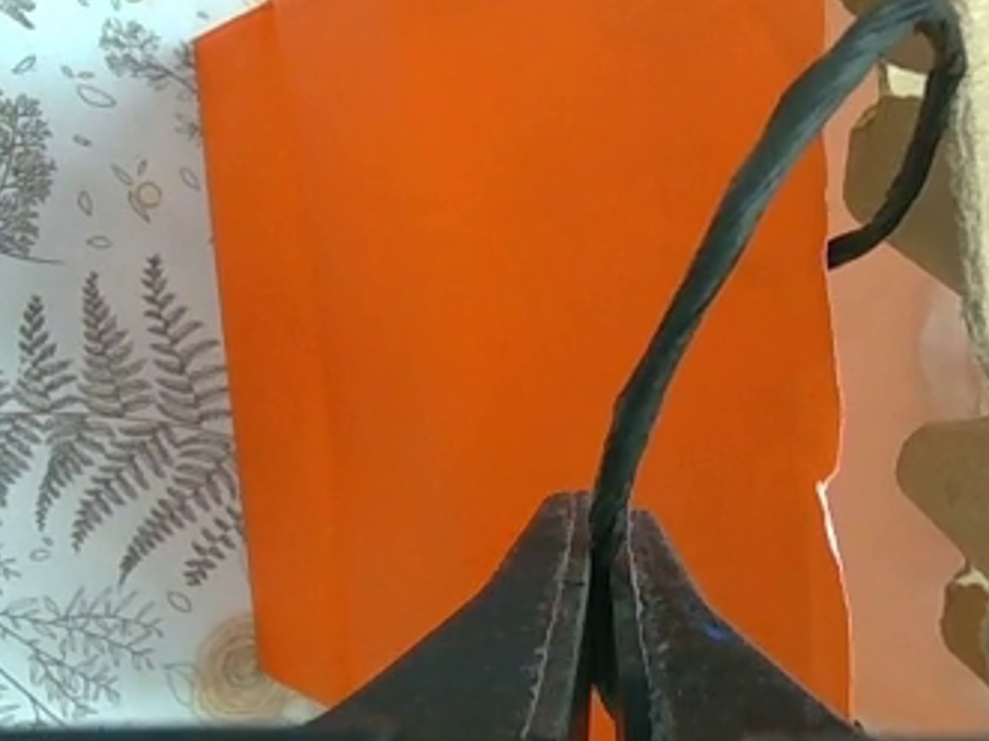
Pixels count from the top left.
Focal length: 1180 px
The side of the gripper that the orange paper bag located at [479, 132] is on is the left.
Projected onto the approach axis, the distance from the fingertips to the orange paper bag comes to 116 mm.
